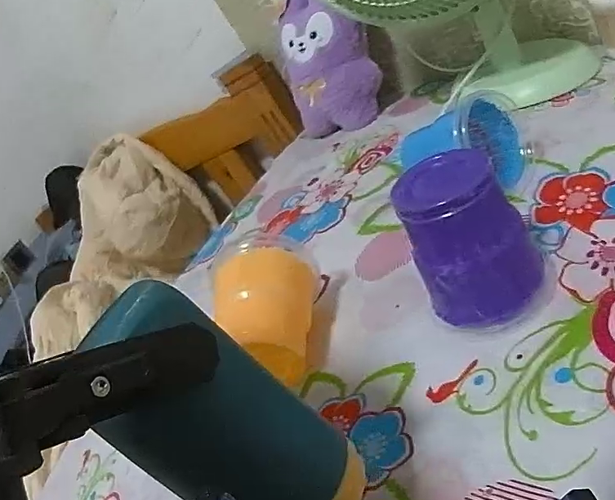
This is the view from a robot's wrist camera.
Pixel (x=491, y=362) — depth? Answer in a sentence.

In camera coordinates, pixel (x=491, y=362) has a depth of 23.1 cm.

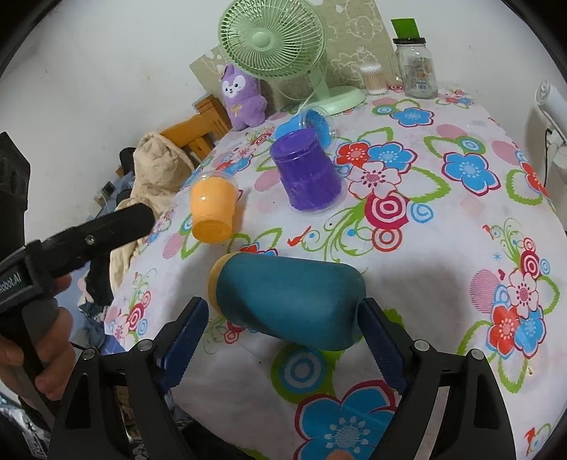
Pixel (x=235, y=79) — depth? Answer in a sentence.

In camera coordinates, pixel (x=235, y=79) has a depth of 47.6 cm.

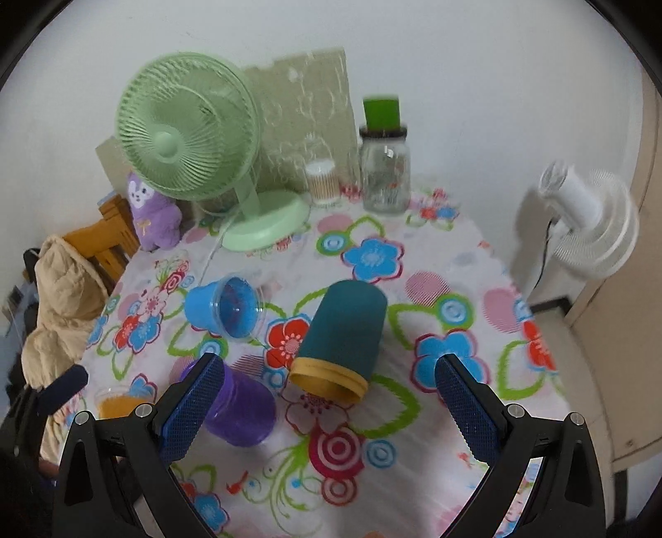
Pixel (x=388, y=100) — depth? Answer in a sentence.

In camera coordinates, pixel (x=388, y=100) has a depth of 27.9 cm.

